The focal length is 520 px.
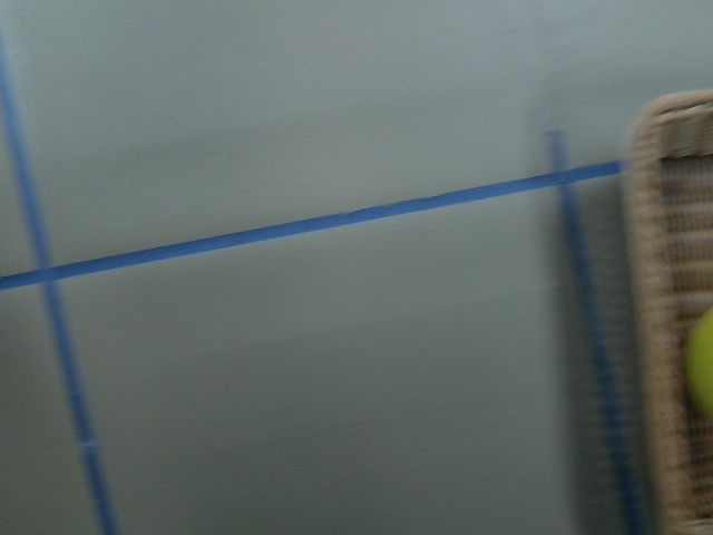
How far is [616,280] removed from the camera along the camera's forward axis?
39.0 cm

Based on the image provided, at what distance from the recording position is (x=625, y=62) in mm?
393

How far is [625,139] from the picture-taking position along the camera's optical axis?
392 millimetres

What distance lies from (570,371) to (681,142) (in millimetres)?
181

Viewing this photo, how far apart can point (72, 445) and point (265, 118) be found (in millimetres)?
289

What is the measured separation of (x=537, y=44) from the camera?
39.2 centimetres

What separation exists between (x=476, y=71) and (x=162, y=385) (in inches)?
13.27

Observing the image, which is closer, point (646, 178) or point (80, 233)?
point (646, 178)

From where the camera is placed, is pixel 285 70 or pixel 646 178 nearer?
pixel 646 178

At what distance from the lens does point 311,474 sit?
1.311 ft

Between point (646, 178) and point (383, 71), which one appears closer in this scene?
point (646, 178)

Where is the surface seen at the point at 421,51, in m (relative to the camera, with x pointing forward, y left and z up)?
(0.392, -0.049, 0.165)

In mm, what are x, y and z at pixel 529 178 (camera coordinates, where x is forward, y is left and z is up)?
(390, -130, 69)

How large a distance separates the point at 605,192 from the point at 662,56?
0.114 metres

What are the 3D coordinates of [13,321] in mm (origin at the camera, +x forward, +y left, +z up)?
(392, 260, -39)

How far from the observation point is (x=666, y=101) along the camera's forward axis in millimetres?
328

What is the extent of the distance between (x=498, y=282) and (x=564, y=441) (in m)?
0.131

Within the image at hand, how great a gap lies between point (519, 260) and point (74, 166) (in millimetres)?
343

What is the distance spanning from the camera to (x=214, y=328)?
39.5cm

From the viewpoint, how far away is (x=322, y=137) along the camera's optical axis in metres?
0.392

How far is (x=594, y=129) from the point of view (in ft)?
1.285
